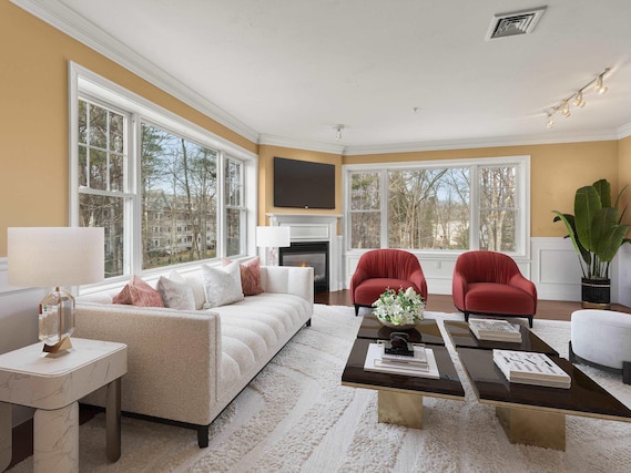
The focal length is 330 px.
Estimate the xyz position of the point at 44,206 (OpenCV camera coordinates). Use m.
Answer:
(-1.79, -0.20, 2.13)

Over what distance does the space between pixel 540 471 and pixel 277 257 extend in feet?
13.1

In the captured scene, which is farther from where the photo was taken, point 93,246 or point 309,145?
point 309,145

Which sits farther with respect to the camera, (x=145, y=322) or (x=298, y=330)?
(x=298, y=330)

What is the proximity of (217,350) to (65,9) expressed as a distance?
2.50 m

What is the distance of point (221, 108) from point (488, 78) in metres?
3.04

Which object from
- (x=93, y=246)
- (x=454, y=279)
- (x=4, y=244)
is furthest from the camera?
(x=454, y=279)

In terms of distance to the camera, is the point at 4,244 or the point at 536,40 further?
the point at 536,40

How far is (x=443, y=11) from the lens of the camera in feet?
7.47

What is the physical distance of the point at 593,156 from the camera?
5.19 metres

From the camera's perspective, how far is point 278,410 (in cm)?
212

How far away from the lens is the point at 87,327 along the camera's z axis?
1.91m

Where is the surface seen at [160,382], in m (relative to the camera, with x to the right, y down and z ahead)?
(-0.86, 0.81, 1.80)

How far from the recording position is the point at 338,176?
6.17 metres

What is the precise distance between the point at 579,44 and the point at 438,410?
305 centimetres

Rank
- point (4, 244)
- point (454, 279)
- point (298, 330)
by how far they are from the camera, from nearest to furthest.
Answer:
point (4, 244), point (298, 330), point (454, 279)

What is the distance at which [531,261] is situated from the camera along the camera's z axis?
17.9 ft

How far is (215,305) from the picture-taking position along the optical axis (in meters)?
3.09

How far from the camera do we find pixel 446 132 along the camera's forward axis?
204 inches

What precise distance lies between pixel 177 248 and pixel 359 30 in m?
2.86

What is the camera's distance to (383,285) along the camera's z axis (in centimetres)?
417

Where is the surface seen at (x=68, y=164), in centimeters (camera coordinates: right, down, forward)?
(-176, -51, 229)

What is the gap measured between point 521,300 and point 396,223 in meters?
2.71
